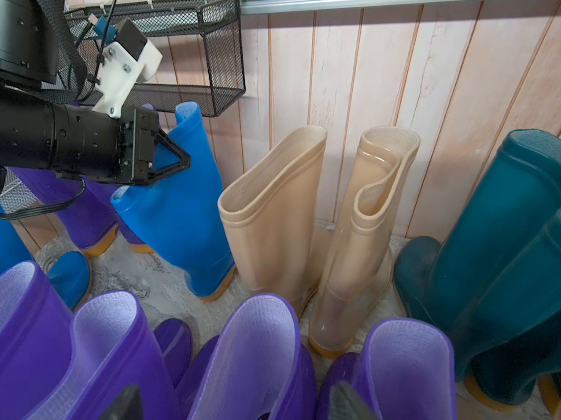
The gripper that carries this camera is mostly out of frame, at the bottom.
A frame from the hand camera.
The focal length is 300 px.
lateral delta fingertips to the dark teal boot located at (541, 238)
Give it in cm. Positive means left.
Answer:
-22.9
gripper pushed 6 cm where it points... still short of the dark teal boot located at (541, 238)? True or false?
Answer:
true
